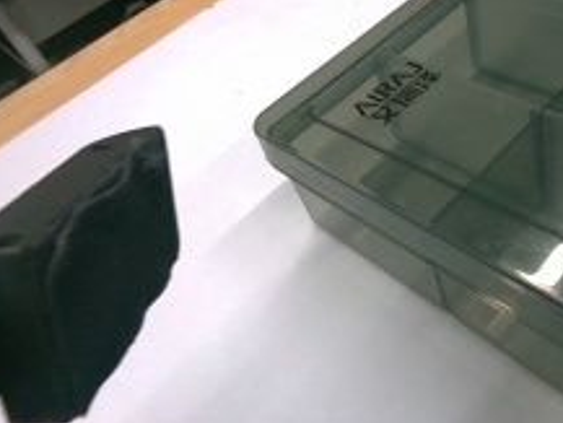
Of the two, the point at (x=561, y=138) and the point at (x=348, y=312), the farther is the point at (x=348, y=312).
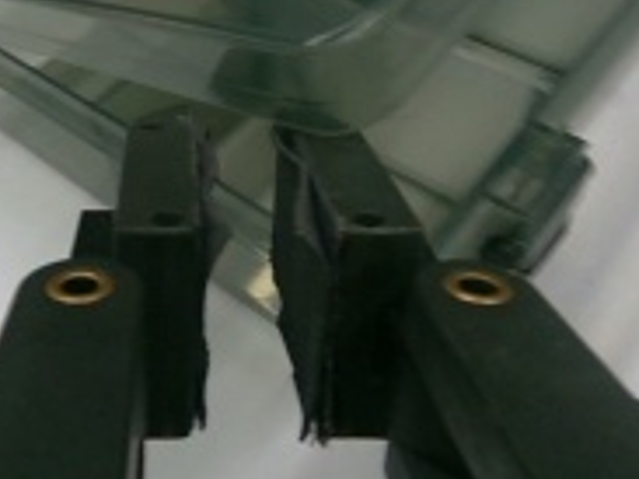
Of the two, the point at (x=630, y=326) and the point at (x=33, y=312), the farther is the point at (x=630, y=326).
